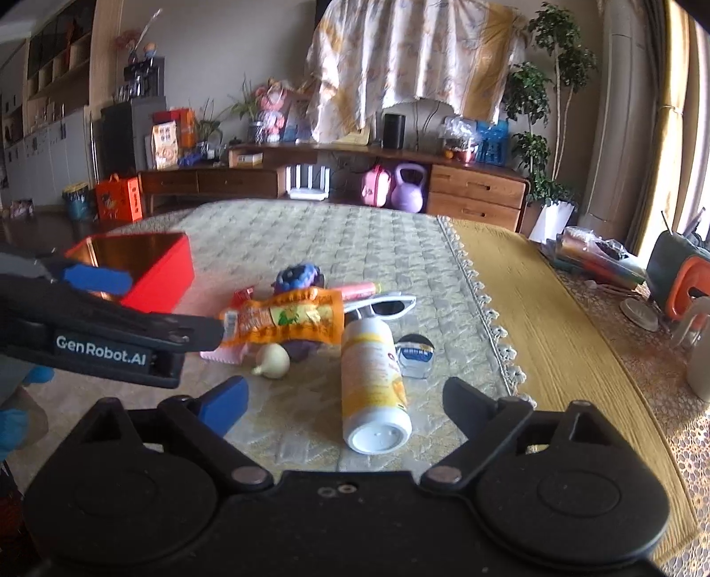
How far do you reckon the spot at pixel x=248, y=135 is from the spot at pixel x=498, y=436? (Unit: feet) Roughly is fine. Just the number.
7

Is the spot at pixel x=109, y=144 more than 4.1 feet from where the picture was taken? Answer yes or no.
yes

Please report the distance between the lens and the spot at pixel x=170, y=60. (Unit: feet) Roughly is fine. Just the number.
6

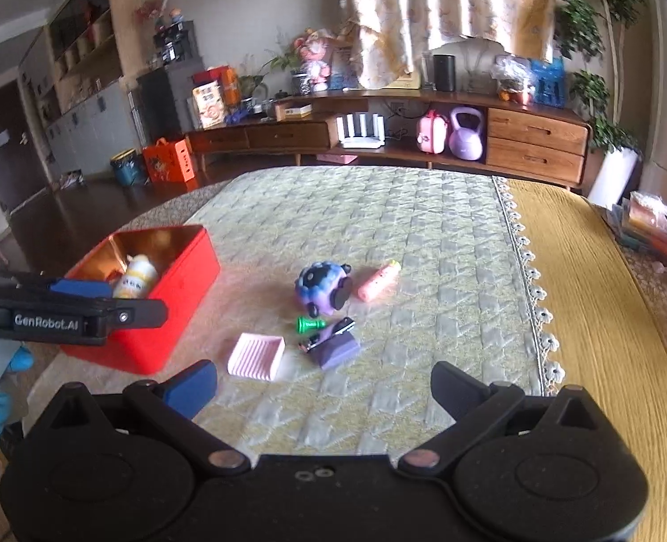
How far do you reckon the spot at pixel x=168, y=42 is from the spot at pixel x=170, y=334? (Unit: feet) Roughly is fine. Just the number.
9

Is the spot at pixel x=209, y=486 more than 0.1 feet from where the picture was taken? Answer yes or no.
yes

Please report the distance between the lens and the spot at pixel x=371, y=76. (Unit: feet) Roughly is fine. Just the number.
5

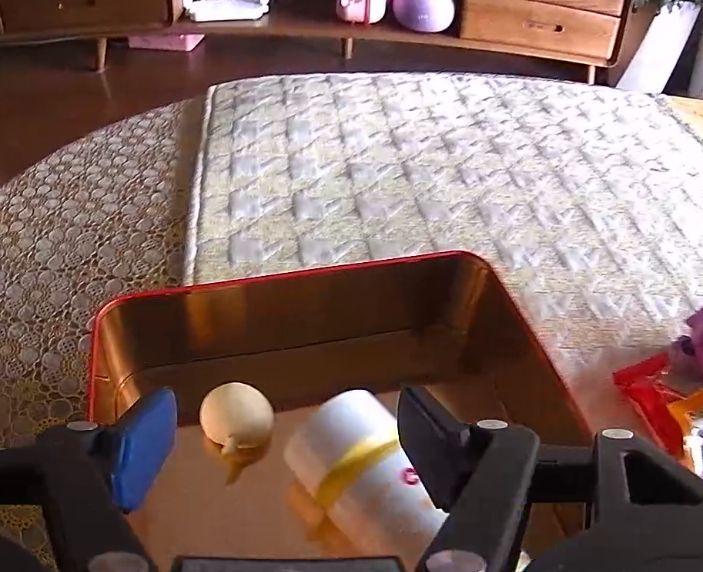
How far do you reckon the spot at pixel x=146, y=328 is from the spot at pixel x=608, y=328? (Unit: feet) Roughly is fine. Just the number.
1

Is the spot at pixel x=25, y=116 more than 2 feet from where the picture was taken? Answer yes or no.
yes

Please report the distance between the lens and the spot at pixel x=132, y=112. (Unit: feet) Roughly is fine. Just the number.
5

